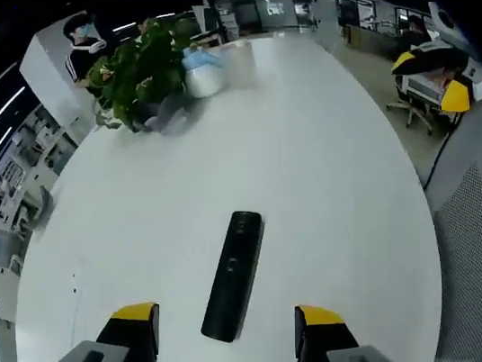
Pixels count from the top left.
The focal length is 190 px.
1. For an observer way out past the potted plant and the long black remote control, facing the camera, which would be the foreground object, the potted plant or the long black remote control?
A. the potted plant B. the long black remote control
A.
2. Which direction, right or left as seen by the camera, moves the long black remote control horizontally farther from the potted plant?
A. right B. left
A.
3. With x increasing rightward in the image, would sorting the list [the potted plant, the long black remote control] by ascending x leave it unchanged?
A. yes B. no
A.
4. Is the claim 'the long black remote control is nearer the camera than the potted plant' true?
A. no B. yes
B.
